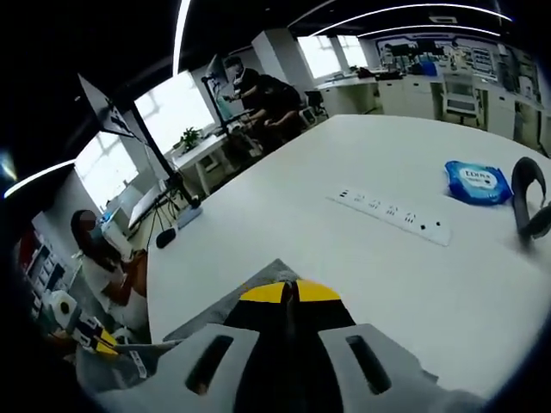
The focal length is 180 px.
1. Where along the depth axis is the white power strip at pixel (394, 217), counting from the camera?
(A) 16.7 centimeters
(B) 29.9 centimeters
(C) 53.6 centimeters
B
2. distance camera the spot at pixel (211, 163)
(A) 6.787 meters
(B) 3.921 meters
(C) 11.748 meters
B
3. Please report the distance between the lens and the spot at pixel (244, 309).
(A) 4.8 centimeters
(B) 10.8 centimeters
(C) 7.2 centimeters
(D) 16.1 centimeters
C
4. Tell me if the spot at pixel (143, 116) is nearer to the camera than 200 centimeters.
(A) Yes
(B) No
B
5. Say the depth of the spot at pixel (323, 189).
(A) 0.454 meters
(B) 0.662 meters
A
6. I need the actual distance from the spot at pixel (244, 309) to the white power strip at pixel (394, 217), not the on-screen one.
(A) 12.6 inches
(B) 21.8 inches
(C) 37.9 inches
A
